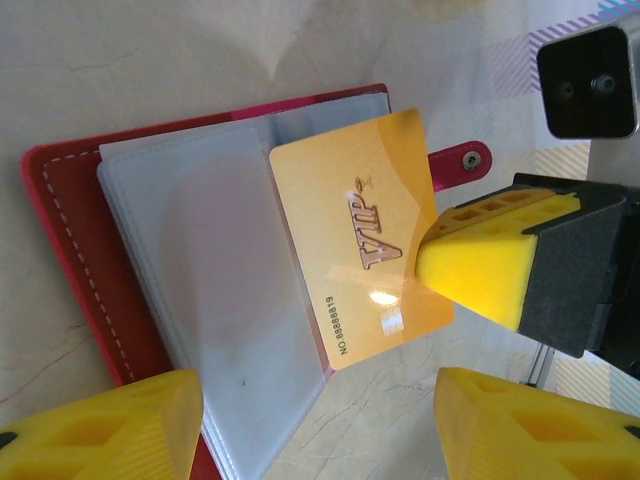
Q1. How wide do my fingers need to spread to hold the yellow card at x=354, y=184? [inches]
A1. Something like 2.1 in.

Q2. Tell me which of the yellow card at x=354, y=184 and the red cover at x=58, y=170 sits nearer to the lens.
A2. The red cover is closest.

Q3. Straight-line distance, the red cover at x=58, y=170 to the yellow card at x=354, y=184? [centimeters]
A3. Close to 8.4 cm.

